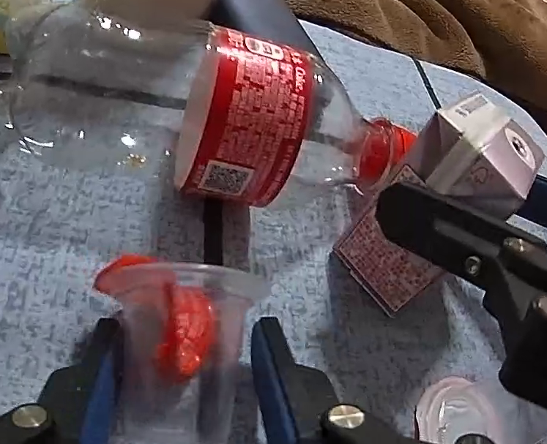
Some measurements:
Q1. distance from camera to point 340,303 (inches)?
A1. 6.2 in from the camera.

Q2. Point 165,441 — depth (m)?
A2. 0.101 m, roughly.

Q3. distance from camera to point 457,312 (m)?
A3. Around 0.176 m.

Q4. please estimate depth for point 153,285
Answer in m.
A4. About 0.103 m.

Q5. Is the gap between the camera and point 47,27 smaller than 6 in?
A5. Yes.

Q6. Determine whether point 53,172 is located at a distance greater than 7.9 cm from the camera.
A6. Yes.

